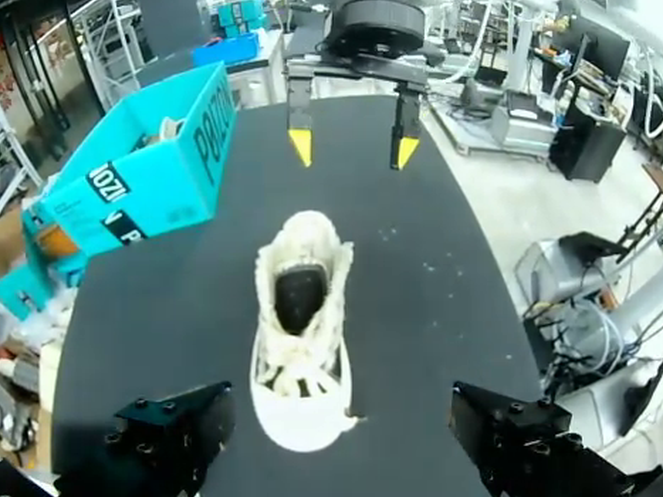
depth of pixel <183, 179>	38 centimeters.
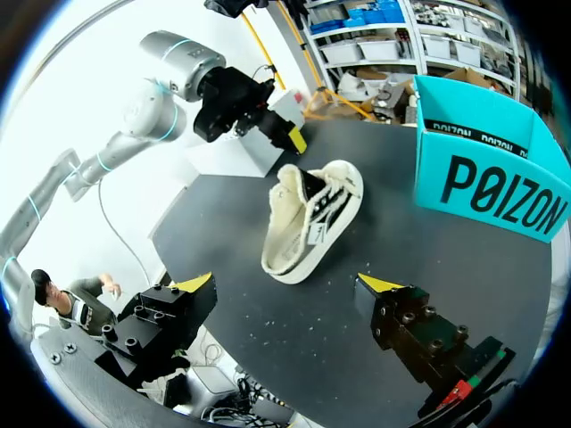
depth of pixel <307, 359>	21 centimeters.
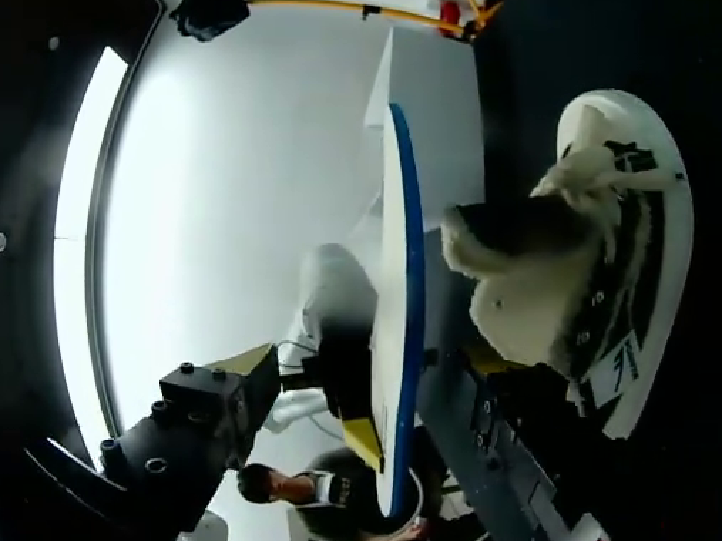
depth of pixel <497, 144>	33 centimeters.
